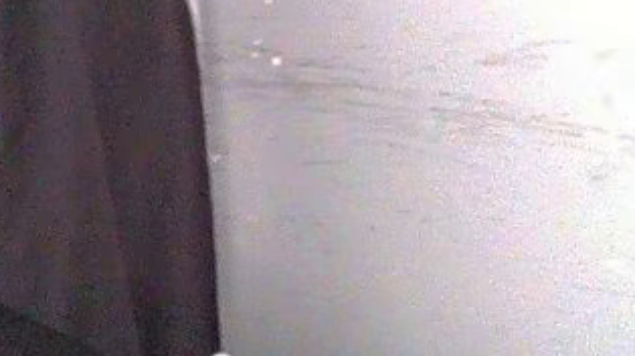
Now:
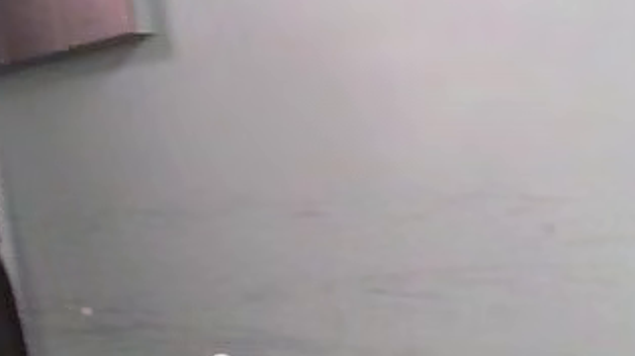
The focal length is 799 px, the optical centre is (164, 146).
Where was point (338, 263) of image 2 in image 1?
[628, 25]
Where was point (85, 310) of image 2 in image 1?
[275, 60]
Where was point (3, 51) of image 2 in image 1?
out of view
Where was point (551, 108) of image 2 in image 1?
out of view
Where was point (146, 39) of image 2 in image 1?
out of view
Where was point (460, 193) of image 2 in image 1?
out of view
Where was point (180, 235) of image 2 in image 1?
out of view
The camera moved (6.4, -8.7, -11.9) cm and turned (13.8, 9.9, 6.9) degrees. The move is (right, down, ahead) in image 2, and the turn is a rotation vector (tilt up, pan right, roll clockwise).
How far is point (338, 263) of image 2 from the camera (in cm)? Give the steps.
Match in image 1: (628, 25)
Lens distortion: small
With the camera's turn undone = (628, 25) rotated by (-13.8, -9.9, -6.9) degrees = (449, 178)
Parallax in x = 449 - 338 = 111 px
Pixels from centre = 449 - 164 = 285 px
Depth = (focal length * move right - pixels from centre * move ahead) / parallax = (799 * 6.4 - 285 * (-11.9)) / 111 = (5113.6 - (-3391.5)) / 111 = 8505.1 / 111 = 76.6 cm
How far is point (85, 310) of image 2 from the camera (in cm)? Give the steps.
Match in image 1: (275, 60)
Lens distortion: small
With the camera's turn undone = (275, 60) rotated by (-13.8, -9.9, -6.9) degrees = (137, 249)
Parallax in y = 249 - 310 = -61 px
Pixels from centre = 249 - 146 = 103 px
Depth = (focal length * move down - pixels from centre * move ahead) / parallax = (799 * (-8.7) - 103 * (-11.9)) / (-61) = (-6951.3 - (-1225.7)) / (-61) = -5725.6 / (-61) = 93.9 cm
